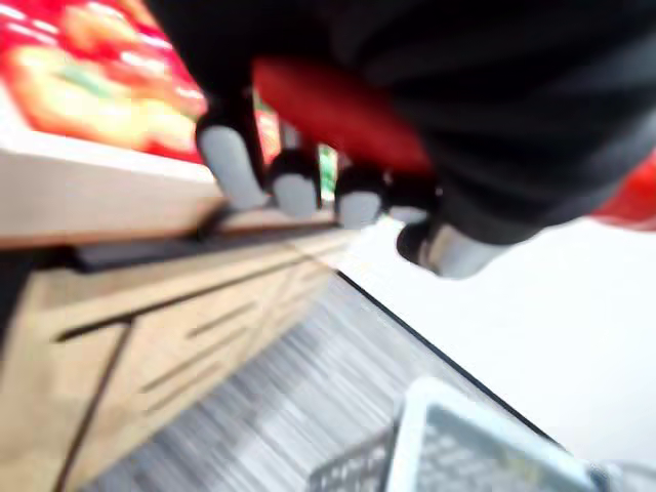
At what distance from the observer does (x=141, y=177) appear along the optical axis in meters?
0.123

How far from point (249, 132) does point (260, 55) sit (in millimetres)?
20

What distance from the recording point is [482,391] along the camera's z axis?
1.454 m

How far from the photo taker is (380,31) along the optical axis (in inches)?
1.75

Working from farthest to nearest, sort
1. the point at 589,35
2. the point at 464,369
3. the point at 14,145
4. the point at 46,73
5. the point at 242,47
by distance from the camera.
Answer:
the point at 464,369 > the point at 46,73 > the point at 14,145 > the point at 242,47 > the point at 589,35

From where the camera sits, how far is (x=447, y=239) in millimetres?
78

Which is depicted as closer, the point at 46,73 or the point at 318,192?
the point at 318,192

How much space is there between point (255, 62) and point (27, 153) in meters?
0.074

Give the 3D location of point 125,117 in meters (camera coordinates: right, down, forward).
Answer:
(-0.109, -0.072, 0.161)

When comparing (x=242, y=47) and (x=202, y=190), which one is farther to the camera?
(x=202, y=190)

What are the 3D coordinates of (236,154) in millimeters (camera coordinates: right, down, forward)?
(-26, -26, 80)

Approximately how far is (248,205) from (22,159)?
0.204 feet

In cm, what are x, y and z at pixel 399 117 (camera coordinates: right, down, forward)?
(1.3, -2.8, 6.3)

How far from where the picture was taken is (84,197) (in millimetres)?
111

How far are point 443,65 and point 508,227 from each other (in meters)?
0.034

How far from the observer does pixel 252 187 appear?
0.092 metres

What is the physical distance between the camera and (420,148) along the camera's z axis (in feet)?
0.212

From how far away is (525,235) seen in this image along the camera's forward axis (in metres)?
0.065

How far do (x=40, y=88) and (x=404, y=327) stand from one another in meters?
1.520

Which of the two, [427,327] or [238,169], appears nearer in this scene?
[238,169]

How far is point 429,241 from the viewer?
0.088m

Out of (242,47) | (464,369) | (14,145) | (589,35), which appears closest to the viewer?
(589,35)
